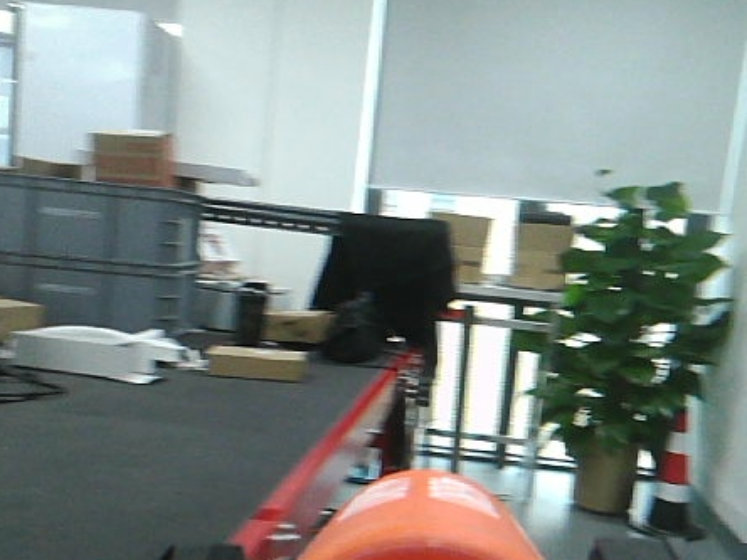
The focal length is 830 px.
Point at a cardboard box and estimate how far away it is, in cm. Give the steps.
Pixel: (234, 362)
Edges: (208, 359), (306, 367)
Apparent span = sqrt((306 - 208)^2 + (367 - 359)^2) = 98 px
Physical span ≈ 24.4 cm
Distance = focal length * physical span / apparent span = 830 * 24.4 / 98 = 206.7 cm
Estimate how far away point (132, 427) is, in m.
1.397
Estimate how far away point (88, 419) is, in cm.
142.8
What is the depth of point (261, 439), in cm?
134.1
